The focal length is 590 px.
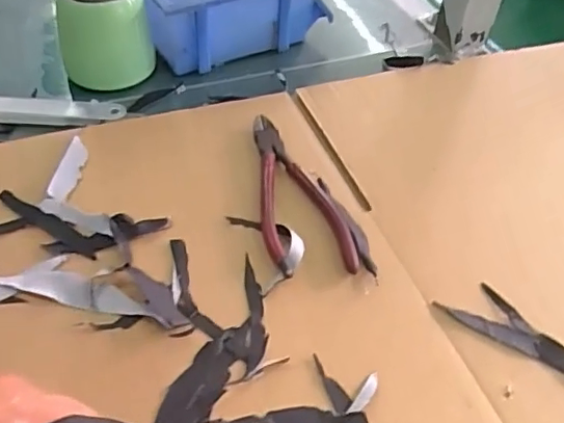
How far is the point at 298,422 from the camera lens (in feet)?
1.057

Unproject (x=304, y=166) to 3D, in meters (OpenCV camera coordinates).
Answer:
(0.017, -0.035, 0.441)

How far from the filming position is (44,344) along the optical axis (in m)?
0.341

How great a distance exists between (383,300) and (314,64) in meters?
0.283

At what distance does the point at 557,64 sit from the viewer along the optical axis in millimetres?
566

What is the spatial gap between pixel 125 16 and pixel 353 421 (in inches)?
14.41

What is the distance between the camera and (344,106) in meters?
0.517

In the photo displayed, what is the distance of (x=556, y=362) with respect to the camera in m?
0.354

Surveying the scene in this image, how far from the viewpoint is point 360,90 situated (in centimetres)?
52.8

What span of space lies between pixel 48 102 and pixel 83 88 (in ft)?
0.138

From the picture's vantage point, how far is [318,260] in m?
0.395

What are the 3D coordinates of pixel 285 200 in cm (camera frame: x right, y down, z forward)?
(0.2, -1.0, 43.1)

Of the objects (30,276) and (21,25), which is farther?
(21,25)

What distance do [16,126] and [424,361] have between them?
1.197 feet

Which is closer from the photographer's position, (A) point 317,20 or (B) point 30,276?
(B) point 30,276

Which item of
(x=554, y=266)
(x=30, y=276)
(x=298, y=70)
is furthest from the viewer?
(x=298, y=70)

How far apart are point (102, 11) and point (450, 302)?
35.7 centimetres

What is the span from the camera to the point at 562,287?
391 millimetres

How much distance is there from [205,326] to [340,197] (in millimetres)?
142

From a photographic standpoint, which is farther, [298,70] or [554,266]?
[298,70]

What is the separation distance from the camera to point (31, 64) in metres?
0.555

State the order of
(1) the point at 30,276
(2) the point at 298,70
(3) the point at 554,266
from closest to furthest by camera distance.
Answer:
1. (1) the point at 30,276
2. (3) the point at 554,266
3. (2) the point at 298,70

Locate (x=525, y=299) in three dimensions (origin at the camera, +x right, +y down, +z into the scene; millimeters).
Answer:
(155, 55, 385)
